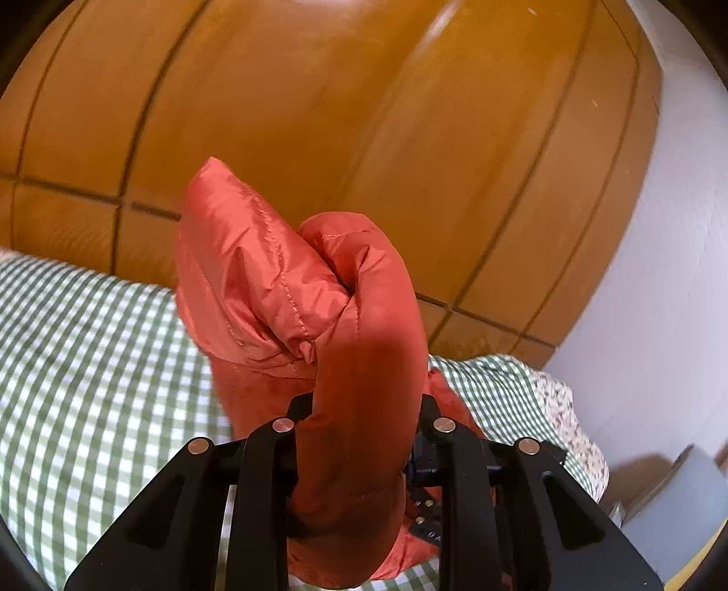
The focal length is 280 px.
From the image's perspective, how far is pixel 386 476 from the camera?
0.067 metres

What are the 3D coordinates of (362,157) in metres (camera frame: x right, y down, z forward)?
(-0.004, -0.240, 0.428)

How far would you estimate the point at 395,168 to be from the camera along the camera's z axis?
0.451 meters

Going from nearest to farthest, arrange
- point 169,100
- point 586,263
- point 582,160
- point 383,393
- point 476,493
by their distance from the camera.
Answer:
point 476,493, point 383,393, point 169,100, point 582,160, point 586,263

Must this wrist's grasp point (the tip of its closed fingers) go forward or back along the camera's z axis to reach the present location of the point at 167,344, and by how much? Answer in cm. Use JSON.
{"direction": "forward", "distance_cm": 20.1}

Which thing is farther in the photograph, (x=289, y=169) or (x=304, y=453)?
(x=289, y=169)

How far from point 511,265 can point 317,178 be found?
0.520 metres

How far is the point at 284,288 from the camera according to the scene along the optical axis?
0.091 m

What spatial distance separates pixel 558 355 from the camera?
995mm

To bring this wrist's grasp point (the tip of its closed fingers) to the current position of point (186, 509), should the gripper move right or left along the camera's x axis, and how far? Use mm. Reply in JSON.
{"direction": "left", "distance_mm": 41}

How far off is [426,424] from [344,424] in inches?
1.09

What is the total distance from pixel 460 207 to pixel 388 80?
0.286m

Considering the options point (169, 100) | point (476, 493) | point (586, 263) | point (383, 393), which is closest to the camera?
point (476, 493)

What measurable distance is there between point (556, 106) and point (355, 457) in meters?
0.779

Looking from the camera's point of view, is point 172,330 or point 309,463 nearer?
point 309,463

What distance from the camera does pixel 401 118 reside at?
15.85 inches

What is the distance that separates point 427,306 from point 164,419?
563mm

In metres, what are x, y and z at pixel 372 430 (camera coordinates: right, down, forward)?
(0.002, 0.034, 0.068)

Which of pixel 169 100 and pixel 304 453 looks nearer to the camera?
pixel 304 453

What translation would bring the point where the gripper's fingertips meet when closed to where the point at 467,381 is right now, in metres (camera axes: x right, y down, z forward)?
(0.252, 0.165, 0.508)

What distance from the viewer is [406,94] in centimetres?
37.9

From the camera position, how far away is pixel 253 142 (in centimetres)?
36.5

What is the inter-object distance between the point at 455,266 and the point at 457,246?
4.8cm

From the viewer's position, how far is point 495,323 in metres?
0.758

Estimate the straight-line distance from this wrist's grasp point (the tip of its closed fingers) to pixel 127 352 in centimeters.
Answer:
35.4

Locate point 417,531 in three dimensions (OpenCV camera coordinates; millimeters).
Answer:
(44, 197, 176)

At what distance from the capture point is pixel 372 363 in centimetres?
7.2
